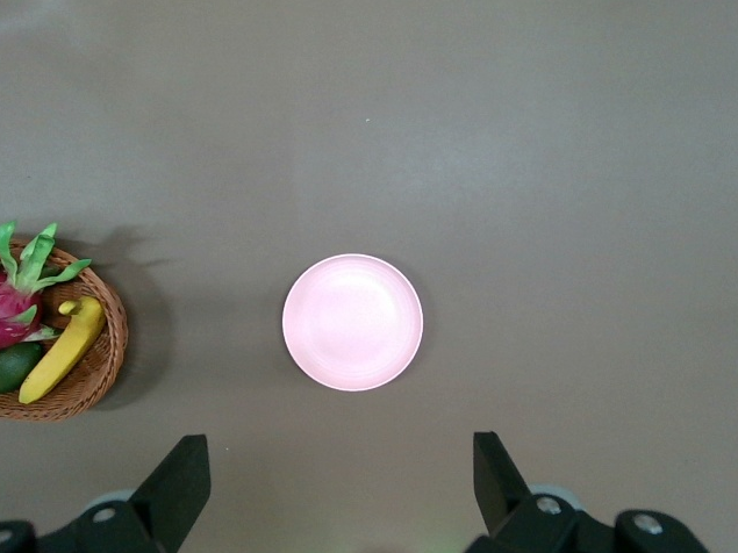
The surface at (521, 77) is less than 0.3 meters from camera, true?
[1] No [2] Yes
1
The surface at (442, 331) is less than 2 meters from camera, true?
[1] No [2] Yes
2
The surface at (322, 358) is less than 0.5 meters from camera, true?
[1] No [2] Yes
1
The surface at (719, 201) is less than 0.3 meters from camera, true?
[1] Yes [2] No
2
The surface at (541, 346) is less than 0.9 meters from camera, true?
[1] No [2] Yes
2
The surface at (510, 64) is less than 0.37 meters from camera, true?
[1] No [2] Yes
1
